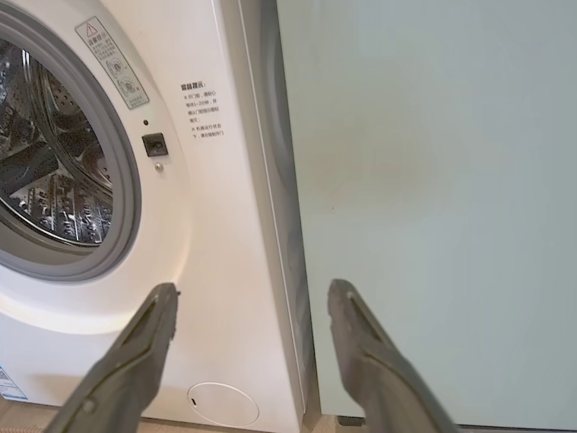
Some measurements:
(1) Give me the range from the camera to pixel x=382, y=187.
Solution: Roughly 13.3 inches from the viewpoint.
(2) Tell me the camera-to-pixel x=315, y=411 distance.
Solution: Roughly 23.8 inches from the viewpoint.
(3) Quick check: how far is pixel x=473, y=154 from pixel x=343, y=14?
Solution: Looks like 6.0 inches.
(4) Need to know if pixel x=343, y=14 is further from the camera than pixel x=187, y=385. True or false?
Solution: false
